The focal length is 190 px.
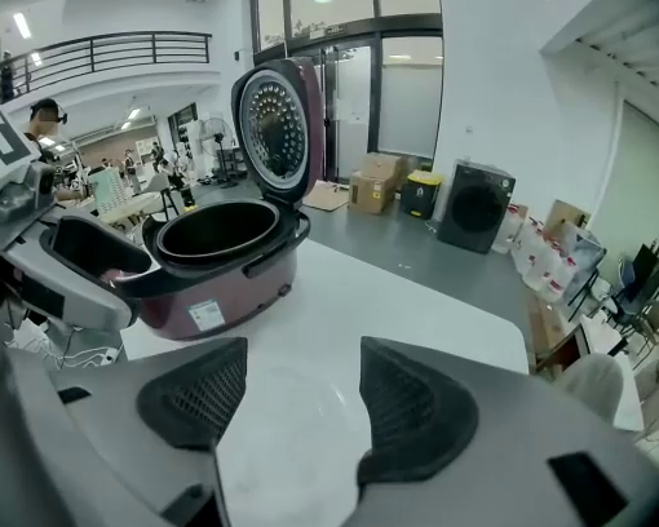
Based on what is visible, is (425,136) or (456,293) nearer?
(456,293)

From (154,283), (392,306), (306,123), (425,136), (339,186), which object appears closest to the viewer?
(154,283)

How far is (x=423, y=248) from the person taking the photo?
6.431 feet

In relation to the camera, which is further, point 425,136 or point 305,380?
point 425,136

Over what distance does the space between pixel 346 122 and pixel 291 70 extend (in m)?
3.24

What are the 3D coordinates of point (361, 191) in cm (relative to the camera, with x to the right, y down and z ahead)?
(42.3, -91.8, 242.2)

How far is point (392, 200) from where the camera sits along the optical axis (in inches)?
112.15

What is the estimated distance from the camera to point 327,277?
0.51 m

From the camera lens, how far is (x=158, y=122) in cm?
365.6

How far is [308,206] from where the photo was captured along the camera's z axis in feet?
8.86

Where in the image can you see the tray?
(282,446)

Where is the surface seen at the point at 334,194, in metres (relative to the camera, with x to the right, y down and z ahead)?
(0.087, -1.105, 3.015)

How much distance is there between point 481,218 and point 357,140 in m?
2.19

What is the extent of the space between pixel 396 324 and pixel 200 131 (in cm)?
548.8

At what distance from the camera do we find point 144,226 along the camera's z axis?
0.854ft

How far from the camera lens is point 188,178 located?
4042 millimetres

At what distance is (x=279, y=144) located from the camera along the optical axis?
1.067 ft

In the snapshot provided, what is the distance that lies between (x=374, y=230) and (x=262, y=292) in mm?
2031
